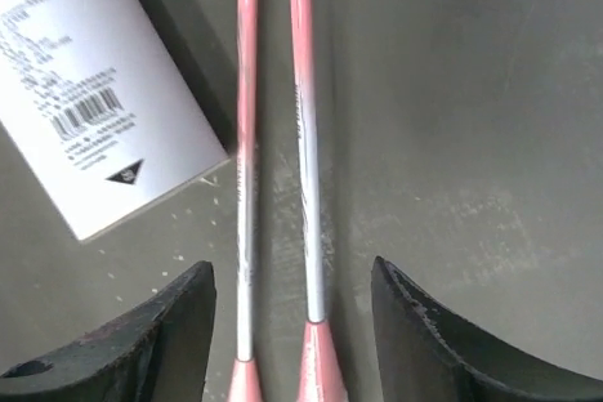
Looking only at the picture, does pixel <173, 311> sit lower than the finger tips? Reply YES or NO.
YES

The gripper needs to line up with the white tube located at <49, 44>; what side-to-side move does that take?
8 cm to the left

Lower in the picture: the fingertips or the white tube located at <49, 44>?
the fingertips

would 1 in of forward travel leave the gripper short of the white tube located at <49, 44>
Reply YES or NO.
YES

